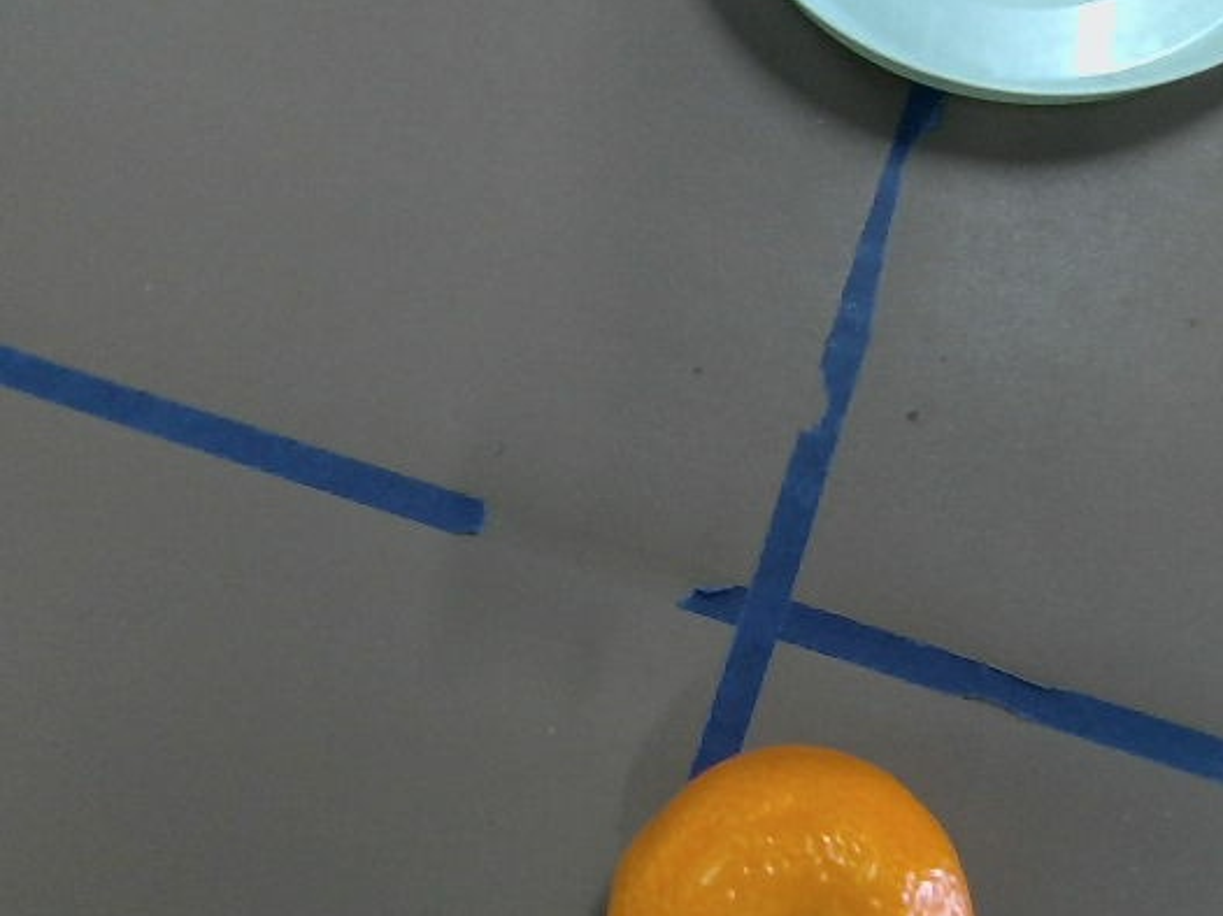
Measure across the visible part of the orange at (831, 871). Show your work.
Actual size ≈ 6.7 cm
Opposite edges: (617, 871), (963, 871)
Size in pixels = 963 - 617 = 346 px
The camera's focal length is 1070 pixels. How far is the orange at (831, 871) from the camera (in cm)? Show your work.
Depth = focal length * actual size / size in pixels = 1070 * 6.7 / 346 = 20.7 cm
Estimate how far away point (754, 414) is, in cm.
26.6
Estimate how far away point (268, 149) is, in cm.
28.4
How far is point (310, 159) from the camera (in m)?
0.28
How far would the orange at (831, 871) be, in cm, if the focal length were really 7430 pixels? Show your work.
Depth = focal length * actual size / size in pixels = 7430 * 6.7 / 346 = 143.9 cm
